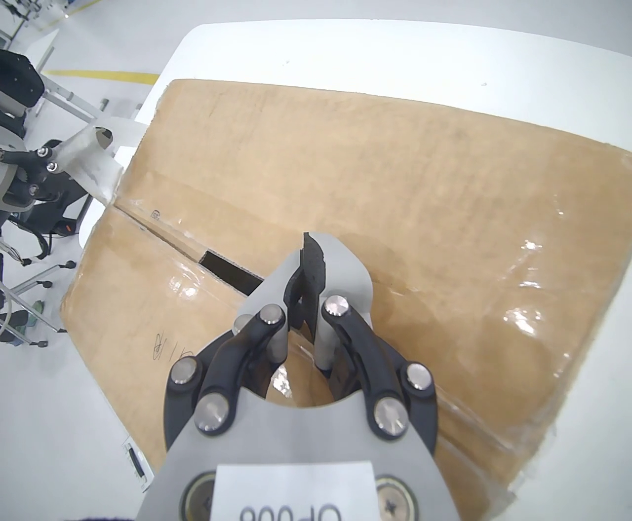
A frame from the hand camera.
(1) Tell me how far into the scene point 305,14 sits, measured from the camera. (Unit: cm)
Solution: ~123.6 cm
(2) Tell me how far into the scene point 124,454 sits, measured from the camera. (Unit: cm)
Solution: ~117.9 cm
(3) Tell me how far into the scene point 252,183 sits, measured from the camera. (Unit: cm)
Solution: ~14.3 cm
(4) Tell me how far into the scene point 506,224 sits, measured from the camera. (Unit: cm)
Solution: ~8.8 cm
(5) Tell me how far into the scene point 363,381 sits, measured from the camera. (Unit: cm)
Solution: ~6.6 cm
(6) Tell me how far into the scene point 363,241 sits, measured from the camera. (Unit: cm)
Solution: ~11.2 cm
